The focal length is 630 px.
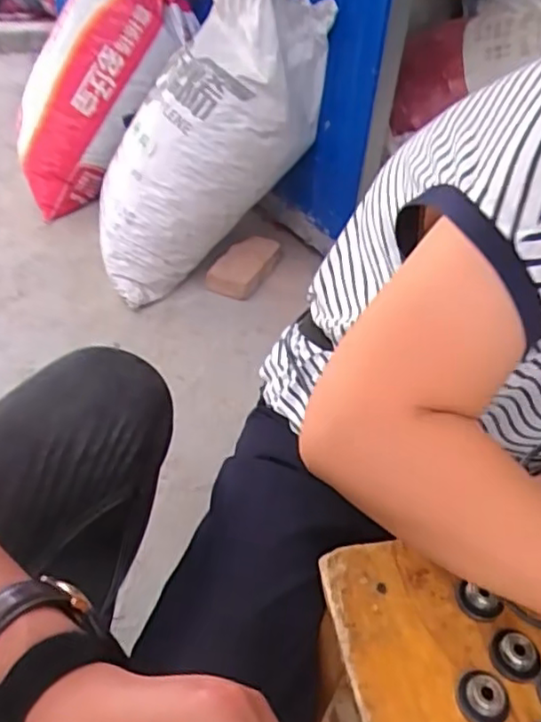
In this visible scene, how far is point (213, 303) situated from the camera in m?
1.47

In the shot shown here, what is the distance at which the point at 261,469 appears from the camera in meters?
0.64

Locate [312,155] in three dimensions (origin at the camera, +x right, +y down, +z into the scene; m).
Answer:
(0.095, -0.469, 1.402)

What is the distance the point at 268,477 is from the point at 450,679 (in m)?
0.26

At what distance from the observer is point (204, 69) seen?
1239mm

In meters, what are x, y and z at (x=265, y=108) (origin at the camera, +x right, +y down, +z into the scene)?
(-0.011, -0.513, 1.243)

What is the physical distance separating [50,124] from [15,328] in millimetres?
624

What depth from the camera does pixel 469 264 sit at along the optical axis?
37.8 centimetres

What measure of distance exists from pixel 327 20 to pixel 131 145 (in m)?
0.50

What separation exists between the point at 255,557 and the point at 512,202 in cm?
37.6

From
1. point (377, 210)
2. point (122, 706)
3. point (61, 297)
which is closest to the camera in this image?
point (122, 706)

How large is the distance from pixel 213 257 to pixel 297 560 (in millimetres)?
1051

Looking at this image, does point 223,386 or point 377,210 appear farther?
point 223,386

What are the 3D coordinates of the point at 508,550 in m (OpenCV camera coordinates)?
(0.135, 0.107, 0.361)

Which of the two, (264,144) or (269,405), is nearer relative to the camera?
(269,405)

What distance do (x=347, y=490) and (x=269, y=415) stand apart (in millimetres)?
309

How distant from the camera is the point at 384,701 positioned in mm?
413

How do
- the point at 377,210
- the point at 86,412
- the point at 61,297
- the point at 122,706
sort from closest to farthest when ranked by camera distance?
the point at 122,706
the point at 86,412
the point at 377,210
the point at 61,297

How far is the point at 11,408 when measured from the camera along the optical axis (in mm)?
520

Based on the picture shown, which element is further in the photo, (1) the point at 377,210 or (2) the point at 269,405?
(2) the point at 269,405

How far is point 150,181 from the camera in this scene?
1.34m

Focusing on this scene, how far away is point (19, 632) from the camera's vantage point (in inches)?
11.89

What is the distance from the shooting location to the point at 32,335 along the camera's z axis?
1.34 metres
